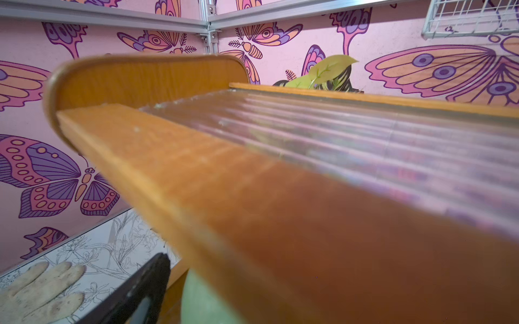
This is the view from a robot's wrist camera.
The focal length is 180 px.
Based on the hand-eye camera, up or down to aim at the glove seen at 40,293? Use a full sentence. From the wrist cam's viewpoint, getting the tool on the glove seen at 40,293 means going down.
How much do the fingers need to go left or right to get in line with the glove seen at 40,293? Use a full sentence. To be in line with the glove seen at 40,293, the fingertips should slide 33.9 cm left.
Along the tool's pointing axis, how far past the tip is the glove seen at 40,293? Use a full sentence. Along where the gripper points, the separation between its tips and the glove seen at 40,293 is 10.3 cm.
